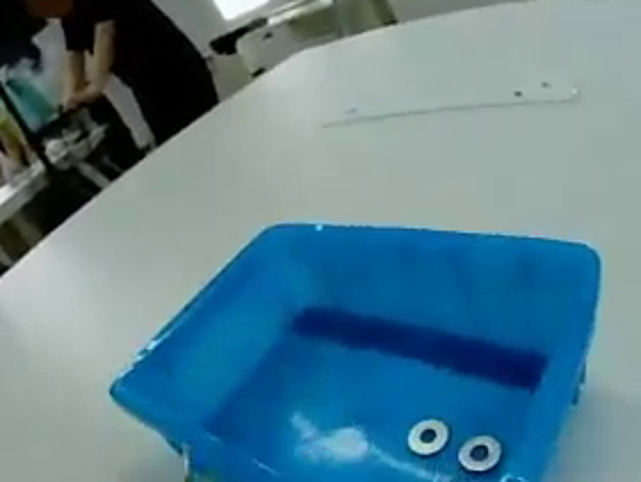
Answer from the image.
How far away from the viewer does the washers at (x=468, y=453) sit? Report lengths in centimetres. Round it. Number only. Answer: 16
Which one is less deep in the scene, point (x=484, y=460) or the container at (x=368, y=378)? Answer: point (x=484, y=460)
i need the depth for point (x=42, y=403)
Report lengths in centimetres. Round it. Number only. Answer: 29
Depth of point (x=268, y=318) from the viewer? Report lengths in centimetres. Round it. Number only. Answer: 25
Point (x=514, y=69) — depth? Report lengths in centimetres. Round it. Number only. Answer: 49
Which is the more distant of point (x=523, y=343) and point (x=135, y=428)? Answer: point (x=135, y=428)
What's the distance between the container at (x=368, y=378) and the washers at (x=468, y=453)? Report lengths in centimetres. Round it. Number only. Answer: 6
